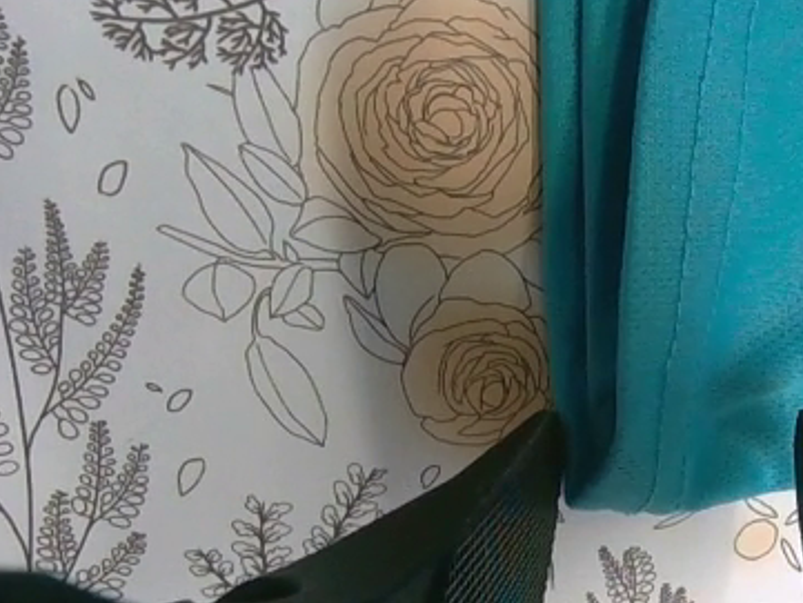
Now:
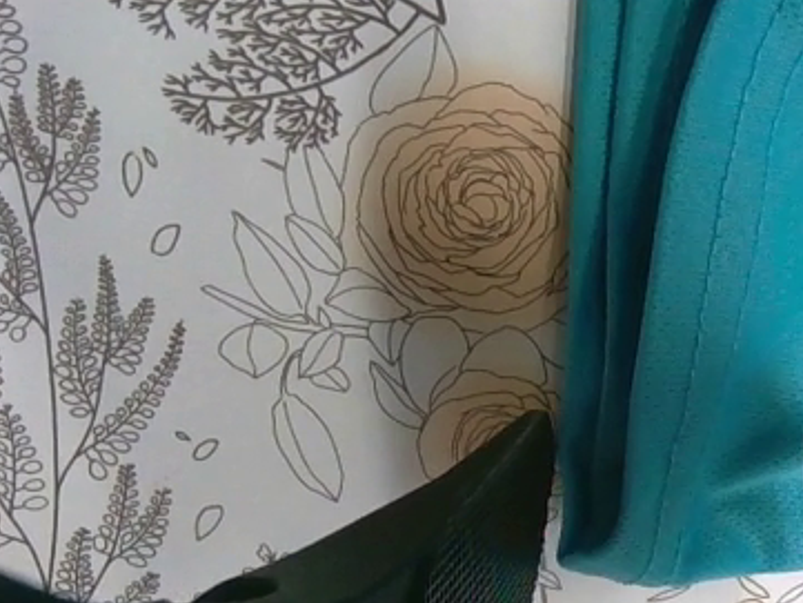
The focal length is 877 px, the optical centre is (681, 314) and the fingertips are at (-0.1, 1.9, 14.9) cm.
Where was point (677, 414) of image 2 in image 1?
[667, 328]
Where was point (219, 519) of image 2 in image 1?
[201, 472]
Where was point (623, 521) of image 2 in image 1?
[622, 445]
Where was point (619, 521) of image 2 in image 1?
[617, 445]
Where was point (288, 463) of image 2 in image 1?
[268, 409]
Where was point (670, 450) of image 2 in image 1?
[664, 369]
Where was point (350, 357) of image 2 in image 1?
[322, 292]
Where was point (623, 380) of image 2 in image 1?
[608, 299]
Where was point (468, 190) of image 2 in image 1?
[430, 105]
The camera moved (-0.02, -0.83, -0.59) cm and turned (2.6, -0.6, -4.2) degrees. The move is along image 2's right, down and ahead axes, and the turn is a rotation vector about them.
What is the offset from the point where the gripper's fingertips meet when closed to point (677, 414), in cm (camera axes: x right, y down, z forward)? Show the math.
In image 1: (667, 328)
Lens distortion: small
Without the rotation = (667, 328) rotated by (-2.6, 0.6, 4.2) degrees = (674, 367)
Parallax in y = 367 - 414 = -47 px
Pixels from centre = 367 - 314 = 53 px
Depth = (focal length · move down - pixels from centre · move ahead) / parallax = (877 · (-0.83) - 53 · (-0.59)) / (-47) = (-727.91 - (-31.27)) / (-47) = -696.64 / (-47) = 14.8 cm
Right of the camera = (x - centre x) · depth / focal length = (677 - 681) · 14.8 / 877 = -0.1 cm
Down from the camera = (y - centre y) · depth / focal length = (414 - 314) · 14.8 / 877 = 1.7 cm
From the fingertips = (right, down, depth) - fingertips = (-0.1, 1.7, 14.8) - (-0.1, 1.9, 14.9) = (0.0, -0.2, -0.1) cm
Is that point where the fingertips would close? yes
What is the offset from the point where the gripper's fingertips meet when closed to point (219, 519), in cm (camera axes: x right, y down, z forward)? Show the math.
In image 1: (201, 472)
Lens distortion: small
Without the rotation = (201, 472) rotated by (-2.6, 0.6, 4.2) degrees = (197, 477)
Parallax in y = 477 - 519 = -42 px
Pixels from centre = 477 - 314 = 163 px
Depth = (focal length · move down - pixels from centre · move ahead) / parallax = (877 · (-0.83) - 163 · (-0.59)) / (-42) = (-727.91 - (-96.17)) / (-42) = -631.74 / (-42) = 15.0 cm
Right of the camera = (x - centre x) · depth / focal length = (219 - 681) · 15.0 / 877 = -7.9 cm
Down from the camera = (y - centre y) · depth / focal length = (519 - 314) · 15.0 / 877 = 3.5 cm
From the fingertips = (right, down, depth) - fingertips = (-7.9, 3.5, 15.0) - (-0.1, 1.9, 14.9) = (-7.8, 1.6, 0.1) cm
Is that point where the fingertips would close? no
